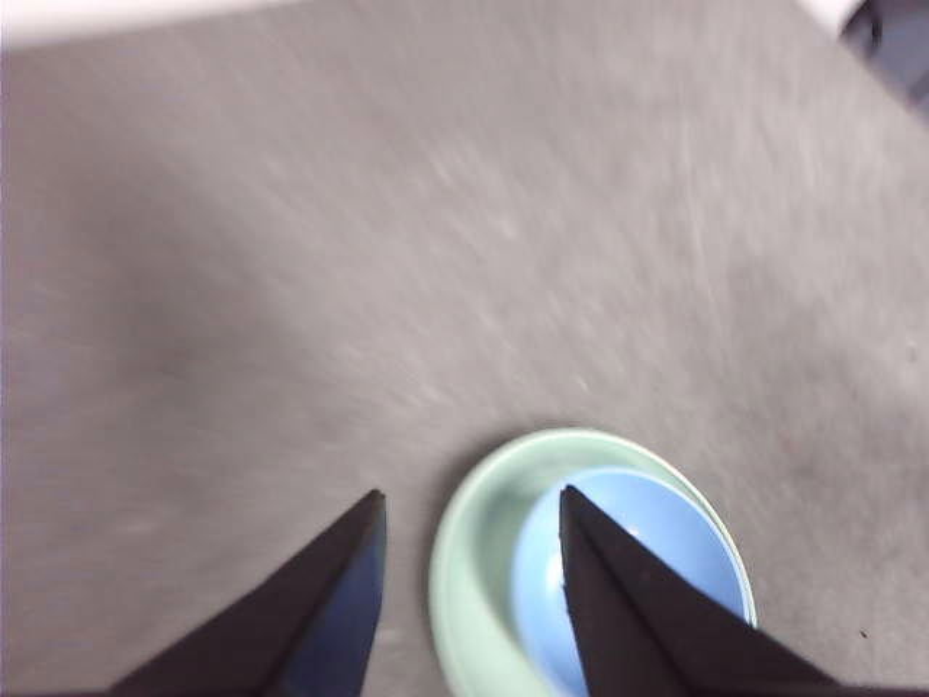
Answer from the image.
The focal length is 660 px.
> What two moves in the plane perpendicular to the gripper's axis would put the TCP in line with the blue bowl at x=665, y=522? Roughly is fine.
12 centimeters right, 17 centimeters down
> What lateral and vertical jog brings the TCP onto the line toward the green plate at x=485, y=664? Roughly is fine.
0 centimeters right, 23 centimeters down
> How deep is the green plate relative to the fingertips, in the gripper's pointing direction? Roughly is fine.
18 centimeters
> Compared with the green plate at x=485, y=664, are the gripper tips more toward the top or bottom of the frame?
top
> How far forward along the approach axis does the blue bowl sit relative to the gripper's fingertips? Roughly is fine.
24 centimeters
